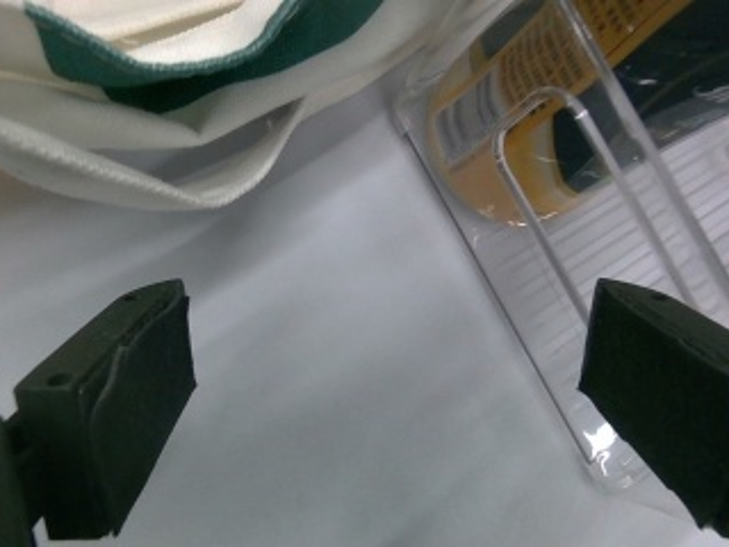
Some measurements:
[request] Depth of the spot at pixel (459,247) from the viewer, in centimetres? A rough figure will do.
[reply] 17 centimetres.
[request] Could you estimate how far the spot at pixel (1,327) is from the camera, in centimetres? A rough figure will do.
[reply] 12 centimetres.
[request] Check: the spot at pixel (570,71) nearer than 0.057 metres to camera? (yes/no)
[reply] No.
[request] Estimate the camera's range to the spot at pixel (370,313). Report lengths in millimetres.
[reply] 154 millimetres.
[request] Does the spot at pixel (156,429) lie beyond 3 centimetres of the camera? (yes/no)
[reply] Yes.
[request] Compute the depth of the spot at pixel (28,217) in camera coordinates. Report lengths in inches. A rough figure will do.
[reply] 5 inches.
